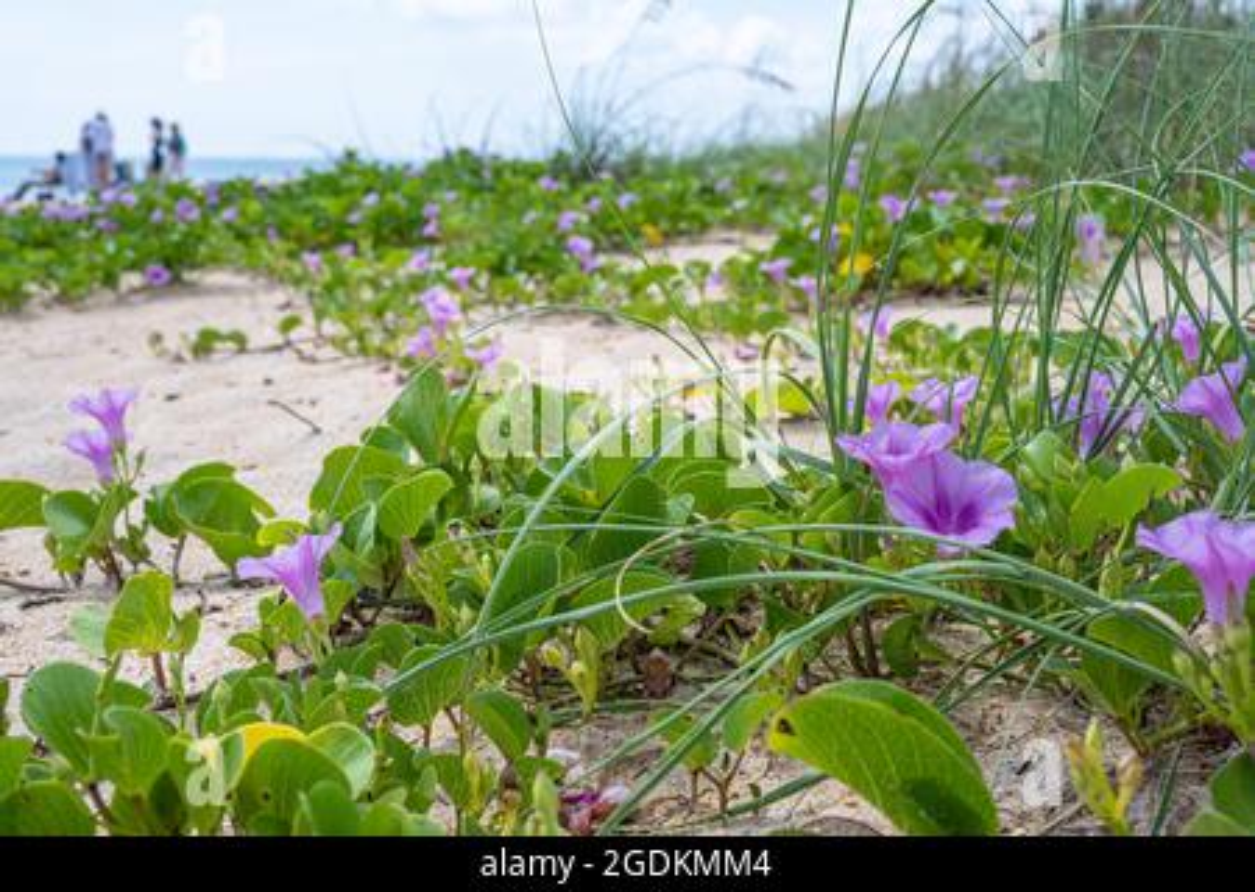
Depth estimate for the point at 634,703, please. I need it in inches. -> Close to 34.7 in.
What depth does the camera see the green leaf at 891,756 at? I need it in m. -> The camera is 0.810 m from the green leaf at 891,756.
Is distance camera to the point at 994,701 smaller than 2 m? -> Yes
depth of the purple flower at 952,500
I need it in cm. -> Roughly 85.1 cm from the viewpoint.
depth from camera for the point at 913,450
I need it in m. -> 0.849 m or so.
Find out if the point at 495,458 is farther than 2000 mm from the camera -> No
